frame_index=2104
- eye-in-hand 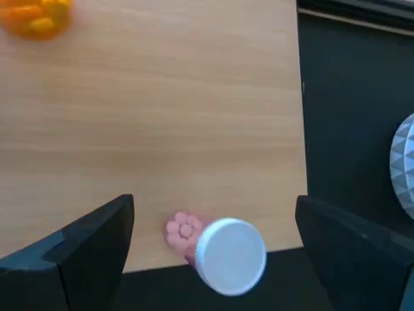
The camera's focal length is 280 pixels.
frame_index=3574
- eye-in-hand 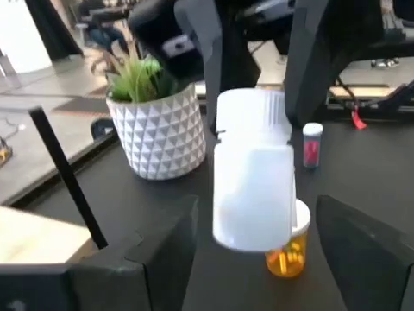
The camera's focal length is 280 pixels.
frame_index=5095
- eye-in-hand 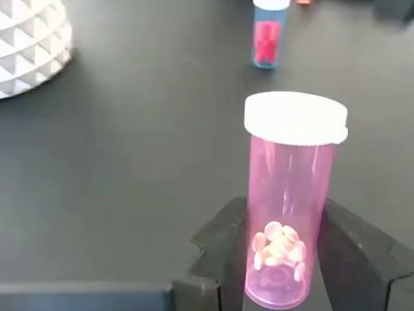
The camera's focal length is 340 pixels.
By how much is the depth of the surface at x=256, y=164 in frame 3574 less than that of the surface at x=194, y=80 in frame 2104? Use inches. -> 2.5
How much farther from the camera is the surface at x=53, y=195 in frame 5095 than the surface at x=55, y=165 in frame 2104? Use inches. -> 3.3
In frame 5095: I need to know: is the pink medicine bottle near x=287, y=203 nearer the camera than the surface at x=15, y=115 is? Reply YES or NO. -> YES
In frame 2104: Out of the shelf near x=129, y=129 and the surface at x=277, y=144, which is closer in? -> shelf near x=129, y=129
